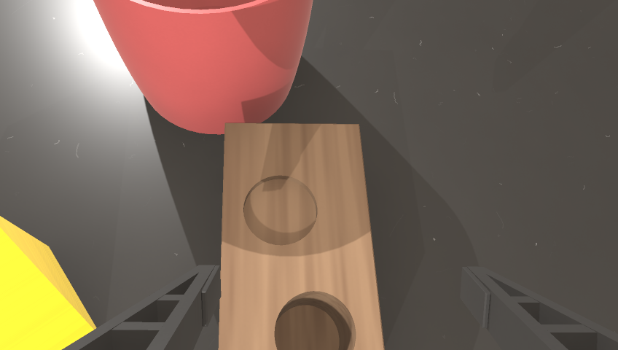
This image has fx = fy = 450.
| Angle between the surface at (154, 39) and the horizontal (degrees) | 90 degrees |
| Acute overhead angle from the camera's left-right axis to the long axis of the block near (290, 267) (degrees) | 87 degrees |
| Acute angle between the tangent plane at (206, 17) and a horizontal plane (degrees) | 88 degrees |
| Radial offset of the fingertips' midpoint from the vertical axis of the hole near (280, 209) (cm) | 3.9cm |
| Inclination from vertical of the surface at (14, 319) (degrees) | 41 degrees |
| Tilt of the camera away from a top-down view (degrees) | 25 degrees |
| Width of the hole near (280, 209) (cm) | 3.0cm |
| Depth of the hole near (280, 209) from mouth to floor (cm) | 0.4cm |
